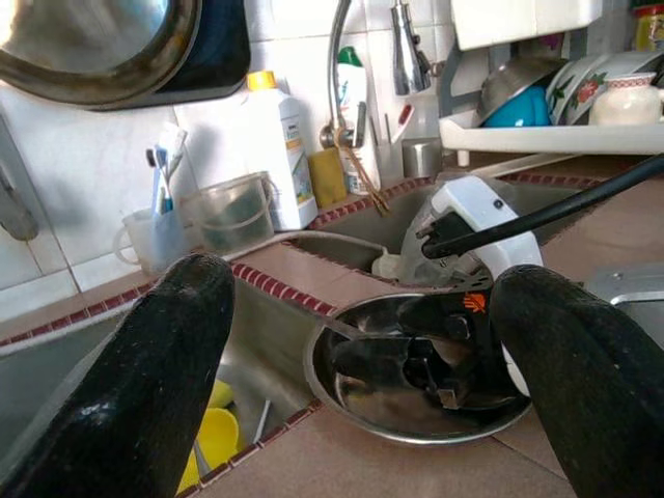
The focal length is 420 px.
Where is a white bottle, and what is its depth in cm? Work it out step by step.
Location: (273, 140)
Edges: (261, 72), (289, 229)
Size in the image = √((289 - 261)² + (229 - 72)²) = 159 px
Real size ≈ 22.5 cm
Depth = focal length × real size / size in the image = 420 × 22.5 / 159 = 59.4 cm
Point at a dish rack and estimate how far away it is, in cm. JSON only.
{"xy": [584, 135], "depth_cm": 62.0}
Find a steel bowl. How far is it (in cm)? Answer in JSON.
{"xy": [522, 73], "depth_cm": 77.2}
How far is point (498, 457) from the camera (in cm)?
22.3
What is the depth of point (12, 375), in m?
0.443
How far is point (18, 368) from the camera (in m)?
0.445
